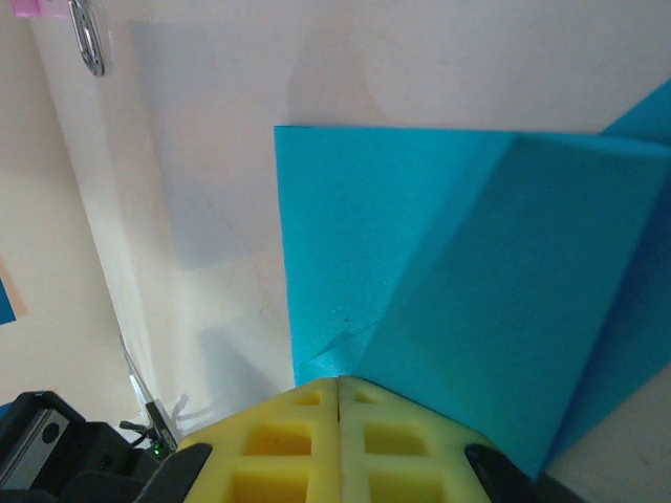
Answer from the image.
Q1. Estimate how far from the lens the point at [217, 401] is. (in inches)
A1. 8.6in

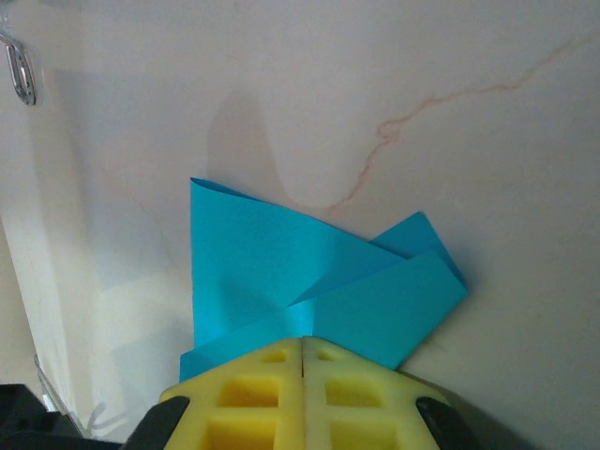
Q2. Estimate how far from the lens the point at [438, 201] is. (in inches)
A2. 2.4in

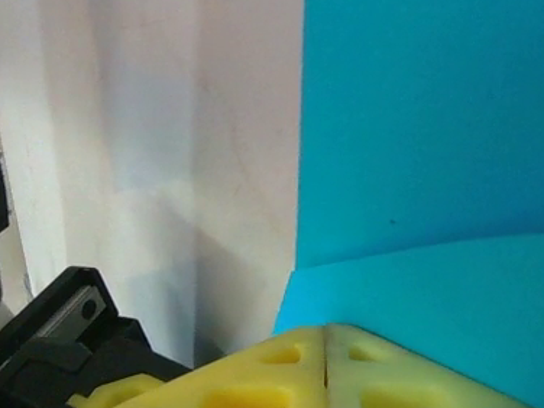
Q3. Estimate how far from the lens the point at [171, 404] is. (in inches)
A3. 2.8in

